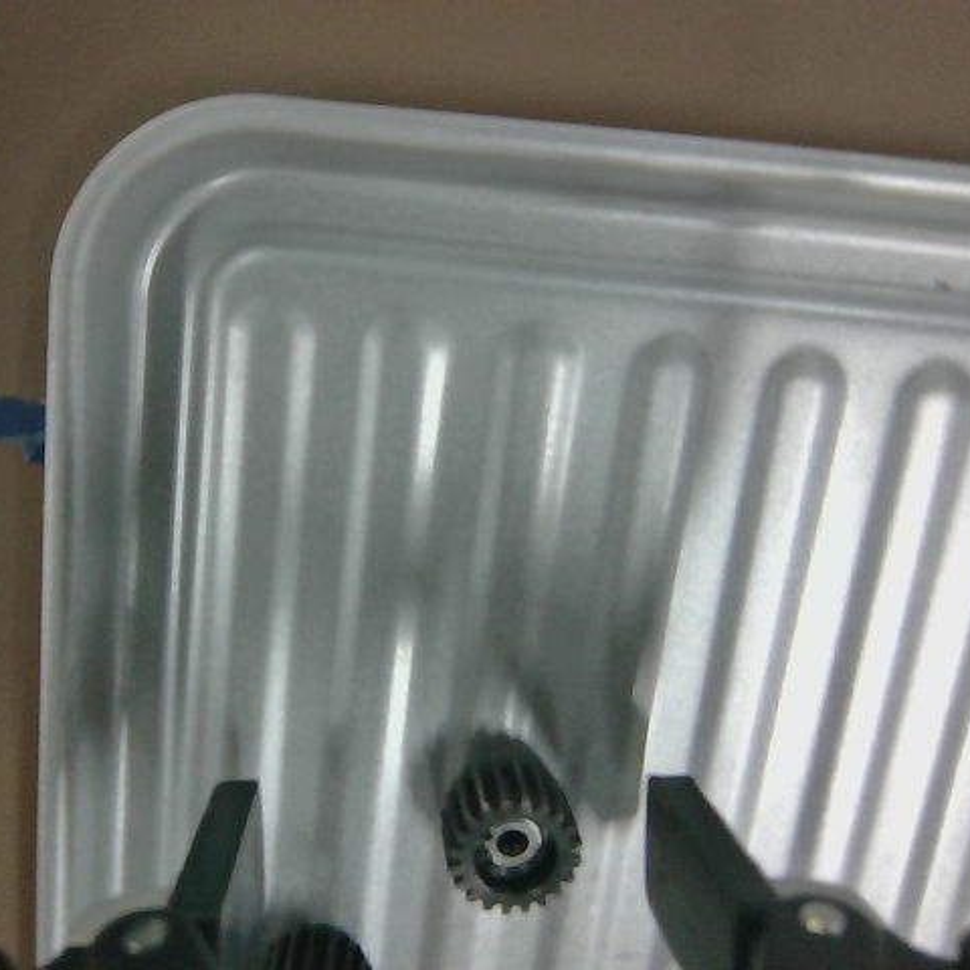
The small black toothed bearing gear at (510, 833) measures 20 mm across.
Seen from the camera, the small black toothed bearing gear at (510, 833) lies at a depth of 151 mm.
